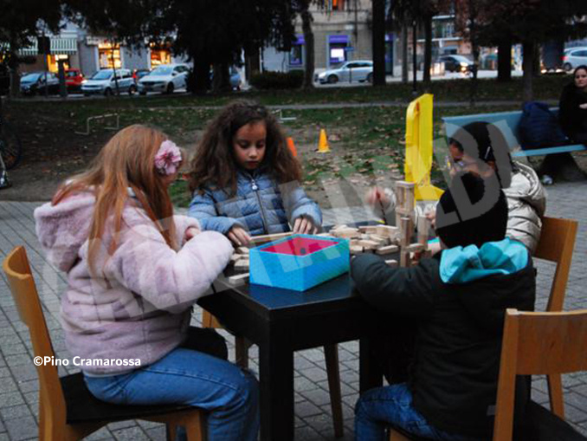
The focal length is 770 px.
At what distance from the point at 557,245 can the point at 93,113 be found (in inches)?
708

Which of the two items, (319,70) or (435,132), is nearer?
(435,132)

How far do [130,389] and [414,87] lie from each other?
2474 cm

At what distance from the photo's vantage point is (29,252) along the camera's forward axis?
7.38 m

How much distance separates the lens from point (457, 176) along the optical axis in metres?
2.60

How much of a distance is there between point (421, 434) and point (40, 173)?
10.8 metres

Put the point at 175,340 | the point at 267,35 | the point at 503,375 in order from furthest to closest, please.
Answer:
the point at 267,35, the point at 175,340, the point at 503,375

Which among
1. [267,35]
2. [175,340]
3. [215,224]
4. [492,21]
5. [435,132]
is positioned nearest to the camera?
[175,340]

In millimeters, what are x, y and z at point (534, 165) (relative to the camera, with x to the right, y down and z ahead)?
(3686, -834, 11758)

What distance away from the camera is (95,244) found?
2.52m

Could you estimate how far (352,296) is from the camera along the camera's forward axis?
2543 mm

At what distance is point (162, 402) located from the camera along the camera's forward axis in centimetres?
263

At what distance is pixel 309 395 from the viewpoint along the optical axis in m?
4.18

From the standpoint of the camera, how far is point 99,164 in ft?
8.69

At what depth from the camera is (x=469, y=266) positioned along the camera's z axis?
2.34 meters

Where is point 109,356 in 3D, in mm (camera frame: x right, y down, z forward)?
(-614, 454, 2566)

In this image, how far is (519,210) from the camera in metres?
3.64

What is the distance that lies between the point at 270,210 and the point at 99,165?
136 centimetres

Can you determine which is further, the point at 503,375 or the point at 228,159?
the point at 228,159

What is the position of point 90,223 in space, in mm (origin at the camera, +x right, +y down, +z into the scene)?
(-667, 11, 2525)

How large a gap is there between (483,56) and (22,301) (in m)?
64.6

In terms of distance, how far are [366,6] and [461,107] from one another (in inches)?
1718

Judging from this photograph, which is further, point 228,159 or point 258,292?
point 228,159
